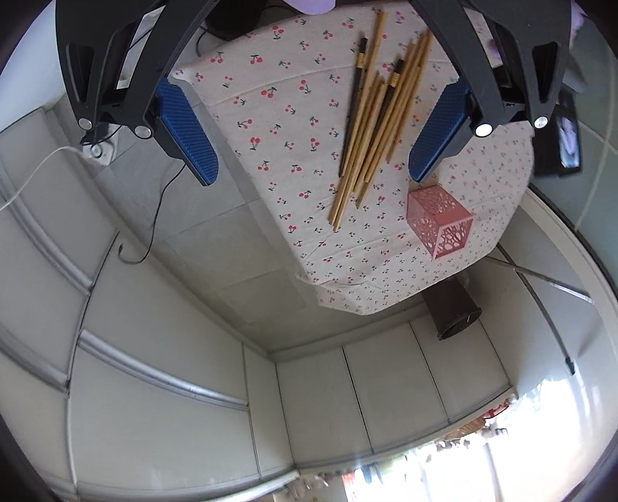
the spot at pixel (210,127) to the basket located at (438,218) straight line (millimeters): 500
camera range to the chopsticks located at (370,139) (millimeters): 298
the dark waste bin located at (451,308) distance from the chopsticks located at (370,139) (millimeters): 950
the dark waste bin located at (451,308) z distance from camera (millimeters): 935
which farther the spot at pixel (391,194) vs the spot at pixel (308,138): spot at pixel (391,194)
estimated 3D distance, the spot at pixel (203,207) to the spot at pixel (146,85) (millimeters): 615
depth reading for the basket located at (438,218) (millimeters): 320
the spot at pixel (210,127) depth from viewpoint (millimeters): 460
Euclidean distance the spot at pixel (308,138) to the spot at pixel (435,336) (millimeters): 1251
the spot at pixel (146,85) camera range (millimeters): 43
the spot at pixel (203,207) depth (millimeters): 600
